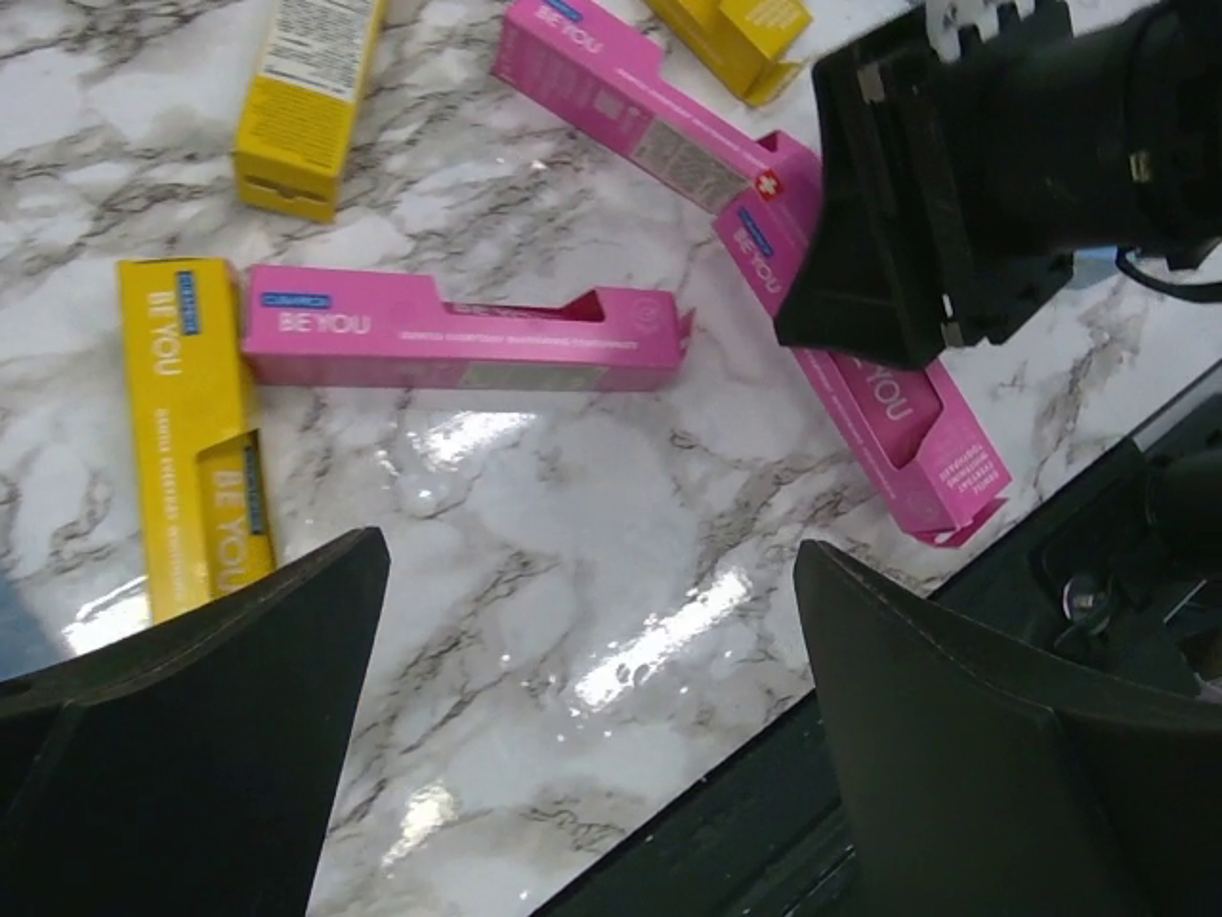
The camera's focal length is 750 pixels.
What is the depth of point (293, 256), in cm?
29.6
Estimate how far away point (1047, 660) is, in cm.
8.6
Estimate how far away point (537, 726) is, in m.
0.290
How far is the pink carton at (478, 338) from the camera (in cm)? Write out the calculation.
Real span: about 15.8 cm
Endpoints: (246, 322), (682, 352)
Span in the image = sqrt((682 - 246)^2 + (352 - 322)^2) = 437 px
Distance from the camera = focal length * real span / span in the image = 750 * 15.8 / 437 = 27.1 cm
